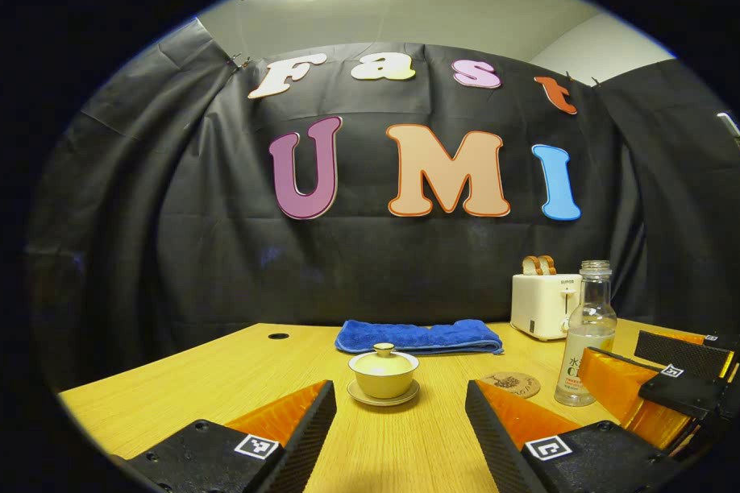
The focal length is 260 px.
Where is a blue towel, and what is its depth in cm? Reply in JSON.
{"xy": [462, 337], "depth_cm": 48.5}
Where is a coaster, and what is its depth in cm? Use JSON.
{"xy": [516, 383], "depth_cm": 32.4}
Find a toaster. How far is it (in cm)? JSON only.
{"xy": [544, 295], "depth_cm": 50.2}
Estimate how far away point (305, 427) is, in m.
0.088
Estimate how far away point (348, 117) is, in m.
0.646
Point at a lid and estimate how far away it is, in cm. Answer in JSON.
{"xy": [383, 361], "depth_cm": 29.3}
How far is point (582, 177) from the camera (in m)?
0.683
